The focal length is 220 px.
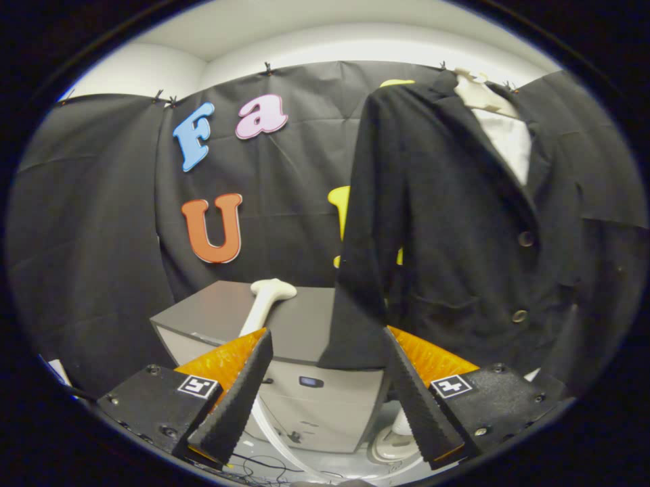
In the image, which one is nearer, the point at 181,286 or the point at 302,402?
the point at 302,402

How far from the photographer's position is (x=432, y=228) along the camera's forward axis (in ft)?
0.80

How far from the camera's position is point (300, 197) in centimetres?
69.5

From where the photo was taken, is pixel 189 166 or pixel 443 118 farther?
pixel 189 166

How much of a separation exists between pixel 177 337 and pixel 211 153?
75.2 cm

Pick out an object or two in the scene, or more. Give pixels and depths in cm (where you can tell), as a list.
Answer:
- dark jacket (474, 230): 22.0 cm
- grey cabinet (296, 325): 36.1 cm
- black cloth wall (93, 237)
- white shirt (510, 138)
- pale hanger (483, 95)

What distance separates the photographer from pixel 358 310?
32.7 cm

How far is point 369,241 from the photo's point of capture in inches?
12.27

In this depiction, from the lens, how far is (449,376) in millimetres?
68

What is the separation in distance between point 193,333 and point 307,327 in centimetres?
21.0

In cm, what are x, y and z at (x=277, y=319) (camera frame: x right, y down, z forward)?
(-8.9, 16.3, 37.8)

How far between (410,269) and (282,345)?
233 millimetres

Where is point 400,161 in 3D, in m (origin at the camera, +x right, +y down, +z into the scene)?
(0.099, -0.126, 0.259)

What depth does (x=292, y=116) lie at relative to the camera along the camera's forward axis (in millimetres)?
646

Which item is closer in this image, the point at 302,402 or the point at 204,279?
the point at 302,402

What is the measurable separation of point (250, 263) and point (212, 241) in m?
0.19

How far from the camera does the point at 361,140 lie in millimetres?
290

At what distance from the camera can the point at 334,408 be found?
0.966 feet
